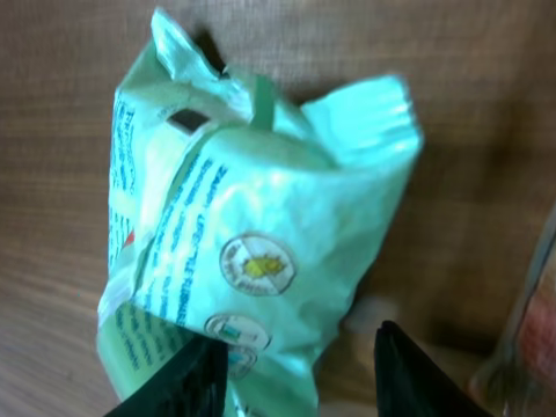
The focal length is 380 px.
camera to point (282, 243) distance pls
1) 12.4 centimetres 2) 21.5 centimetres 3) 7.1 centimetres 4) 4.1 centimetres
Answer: 3
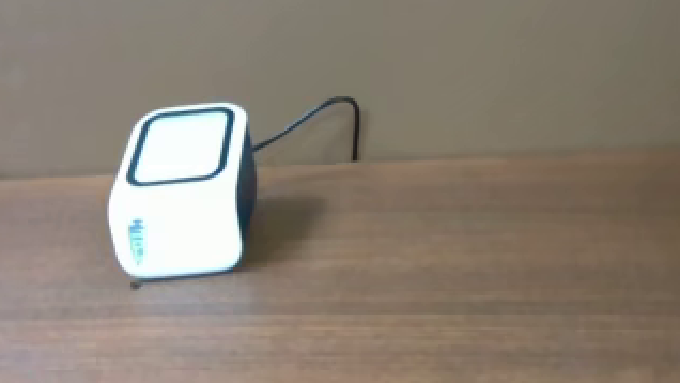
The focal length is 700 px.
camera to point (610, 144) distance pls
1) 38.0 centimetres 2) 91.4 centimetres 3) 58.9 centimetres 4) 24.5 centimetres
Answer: 3
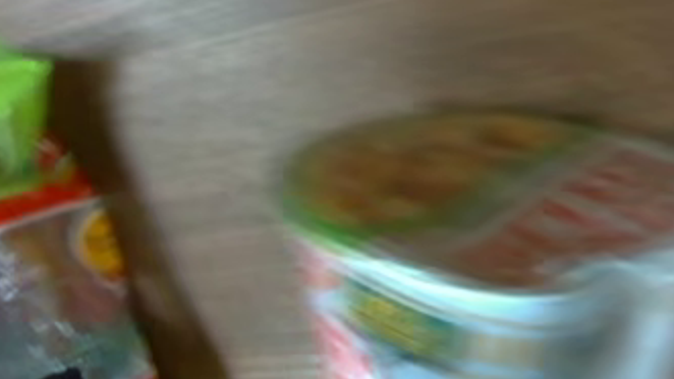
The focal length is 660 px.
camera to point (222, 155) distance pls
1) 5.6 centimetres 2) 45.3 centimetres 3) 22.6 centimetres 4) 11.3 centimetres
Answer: 3
